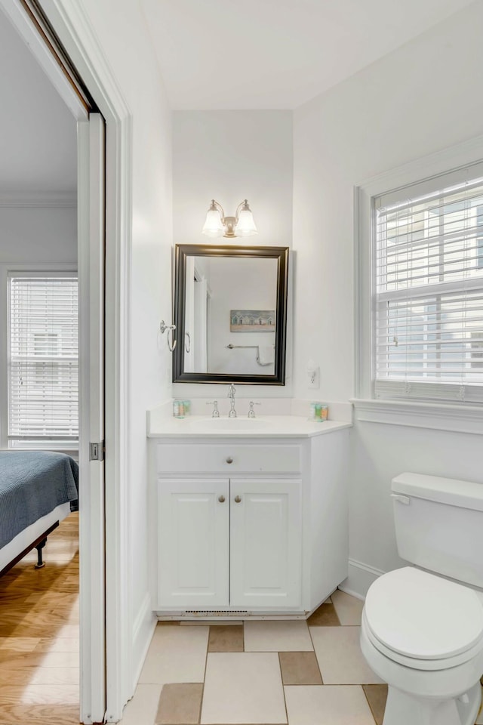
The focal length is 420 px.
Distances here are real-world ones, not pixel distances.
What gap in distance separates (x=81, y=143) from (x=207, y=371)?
1.32m

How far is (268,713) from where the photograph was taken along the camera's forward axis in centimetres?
144

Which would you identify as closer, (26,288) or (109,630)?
(109,630)

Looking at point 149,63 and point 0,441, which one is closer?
point 149,63

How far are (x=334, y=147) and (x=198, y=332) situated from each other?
4.04 feet

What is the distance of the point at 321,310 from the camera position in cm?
230

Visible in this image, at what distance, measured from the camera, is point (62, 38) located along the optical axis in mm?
1049

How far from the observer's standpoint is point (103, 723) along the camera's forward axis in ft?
4.61

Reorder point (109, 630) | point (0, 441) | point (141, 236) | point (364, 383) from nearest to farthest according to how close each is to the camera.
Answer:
1. point (109, 630)
2. point (141, 236)
3. point (364, 383)
4. point (0, 441)

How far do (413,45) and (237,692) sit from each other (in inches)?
109

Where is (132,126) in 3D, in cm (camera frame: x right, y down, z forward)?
(-40, -86, 153)

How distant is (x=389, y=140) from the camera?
201 centimetres

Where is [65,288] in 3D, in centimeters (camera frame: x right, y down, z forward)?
(-154, -64, 365)

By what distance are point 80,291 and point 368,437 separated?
150 cm

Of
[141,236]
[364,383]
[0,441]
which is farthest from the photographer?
[0,441]

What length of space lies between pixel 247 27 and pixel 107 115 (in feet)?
3.04

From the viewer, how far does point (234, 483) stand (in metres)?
1.87

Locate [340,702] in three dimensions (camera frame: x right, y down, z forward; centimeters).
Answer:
(35, 121, 148)

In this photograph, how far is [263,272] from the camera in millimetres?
2414

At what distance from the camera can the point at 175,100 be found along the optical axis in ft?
7.68

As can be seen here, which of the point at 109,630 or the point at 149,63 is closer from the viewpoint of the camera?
the point at 109,630

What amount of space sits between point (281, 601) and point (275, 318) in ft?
4.68

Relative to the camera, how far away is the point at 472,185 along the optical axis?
1.76 meters
